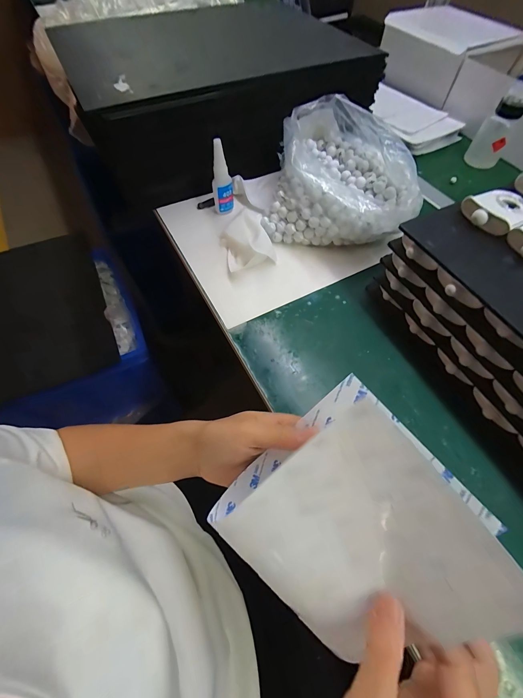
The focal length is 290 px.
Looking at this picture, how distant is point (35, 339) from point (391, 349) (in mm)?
799

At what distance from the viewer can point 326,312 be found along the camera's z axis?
408 millimetres

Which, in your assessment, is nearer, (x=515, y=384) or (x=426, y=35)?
(x=515, y=384)

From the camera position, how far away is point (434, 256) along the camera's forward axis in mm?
312

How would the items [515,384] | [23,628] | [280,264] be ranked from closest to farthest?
1. [23,628]
2. [515,384]
3. [280,264]

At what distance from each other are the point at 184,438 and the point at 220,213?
402 millimetres

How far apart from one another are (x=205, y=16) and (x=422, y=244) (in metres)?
0.708

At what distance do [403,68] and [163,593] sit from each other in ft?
4.206

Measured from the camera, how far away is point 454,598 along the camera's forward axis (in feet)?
0.539

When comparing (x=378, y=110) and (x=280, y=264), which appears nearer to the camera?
(x=280, y=264)

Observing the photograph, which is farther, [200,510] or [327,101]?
[327,101]

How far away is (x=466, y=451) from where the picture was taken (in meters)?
0.317

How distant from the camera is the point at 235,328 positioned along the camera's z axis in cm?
38.8

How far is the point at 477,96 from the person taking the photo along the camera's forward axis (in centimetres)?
61.8

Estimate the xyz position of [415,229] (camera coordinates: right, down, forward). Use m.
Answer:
(0.173, -0.134, 0.326)

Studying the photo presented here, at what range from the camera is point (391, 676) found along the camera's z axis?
16.3 cm

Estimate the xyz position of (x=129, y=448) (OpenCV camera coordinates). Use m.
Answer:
(-0.132, 0.100, 0.292)

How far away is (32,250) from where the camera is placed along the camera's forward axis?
0.791 meters

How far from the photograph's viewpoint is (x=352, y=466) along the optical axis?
0.607 ft

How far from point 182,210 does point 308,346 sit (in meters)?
0.343

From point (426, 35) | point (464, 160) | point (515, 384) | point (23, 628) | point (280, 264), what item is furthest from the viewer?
point (426, 35)

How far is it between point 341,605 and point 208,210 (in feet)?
1.801

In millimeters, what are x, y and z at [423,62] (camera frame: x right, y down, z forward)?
(456, -808, 822)
